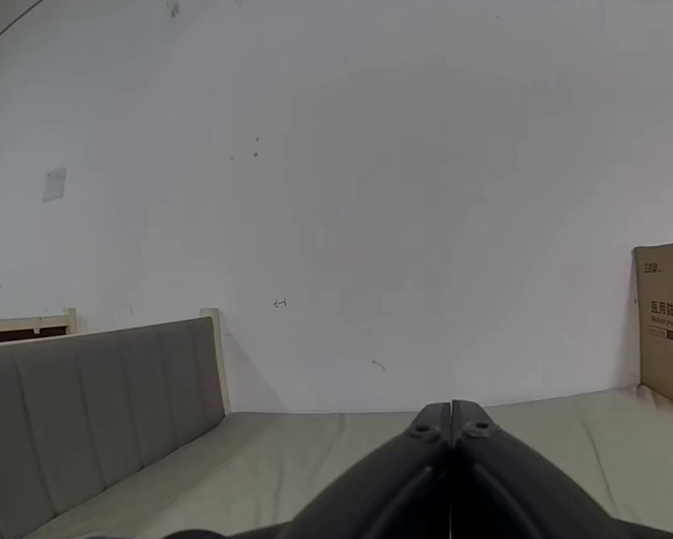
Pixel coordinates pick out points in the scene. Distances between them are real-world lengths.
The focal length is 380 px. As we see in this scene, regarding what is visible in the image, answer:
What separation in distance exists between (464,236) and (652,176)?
769 mm

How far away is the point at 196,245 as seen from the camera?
1.433 m

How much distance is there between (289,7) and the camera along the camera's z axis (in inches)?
54.74

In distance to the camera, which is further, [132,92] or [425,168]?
[132,92]

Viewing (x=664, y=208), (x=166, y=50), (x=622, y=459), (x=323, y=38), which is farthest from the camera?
(x=166, y=50)

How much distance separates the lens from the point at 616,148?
104.4cm

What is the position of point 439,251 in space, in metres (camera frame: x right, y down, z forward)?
(0.333, -0.058, 1.203)

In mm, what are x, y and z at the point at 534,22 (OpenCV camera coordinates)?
(717, -987, 1127)

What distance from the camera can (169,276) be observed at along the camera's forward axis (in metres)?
1.462

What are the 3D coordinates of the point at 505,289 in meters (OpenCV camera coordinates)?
(0.545, 0.070, 1.144)

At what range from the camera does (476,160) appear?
3.864 feet

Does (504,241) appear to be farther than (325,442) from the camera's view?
Yes

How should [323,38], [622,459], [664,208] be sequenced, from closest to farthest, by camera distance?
1. [622,459]
2. [664,208]
3. [323,38]

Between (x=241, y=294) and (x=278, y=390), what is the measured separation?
1.193 feet

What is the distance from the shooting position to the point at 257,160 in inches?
54.31

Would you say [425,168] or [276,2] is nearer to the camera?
[425,168]

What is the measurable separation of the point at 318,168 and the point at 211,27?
0.934 meters

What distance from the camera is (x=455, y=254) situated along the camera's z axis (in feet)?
3.902

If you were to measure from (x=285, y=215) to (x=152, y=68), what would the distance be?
1070mm

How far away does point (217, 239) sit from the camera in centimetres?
141.0

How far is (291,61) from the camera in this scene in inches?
53.88

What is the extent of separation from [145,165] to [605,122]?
73.59 inches

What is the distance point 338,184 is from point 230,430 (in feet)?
2.933
